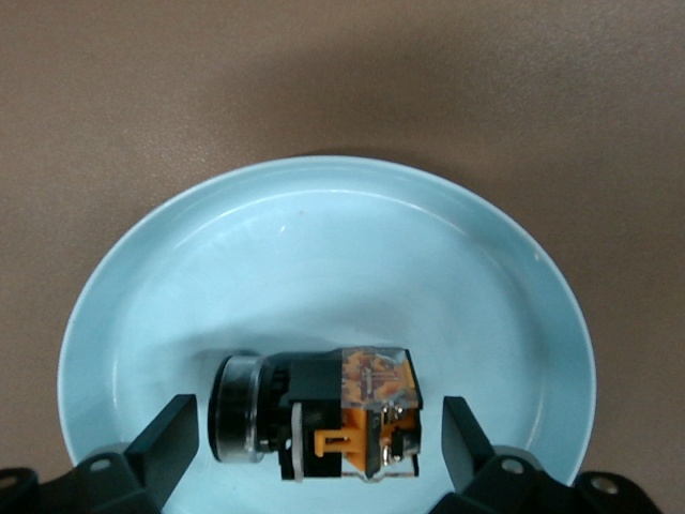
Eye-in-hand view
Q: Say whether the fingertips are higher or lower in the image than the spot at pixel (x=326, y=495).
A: Higher.
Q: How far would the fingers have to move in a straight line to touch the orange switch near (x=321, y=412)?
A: 0.043 m.
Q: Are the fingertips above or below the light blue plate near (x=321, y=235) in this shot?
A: Below.
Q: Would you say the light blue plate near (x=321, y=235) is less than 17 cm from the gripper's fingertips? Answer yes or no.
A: Yes.
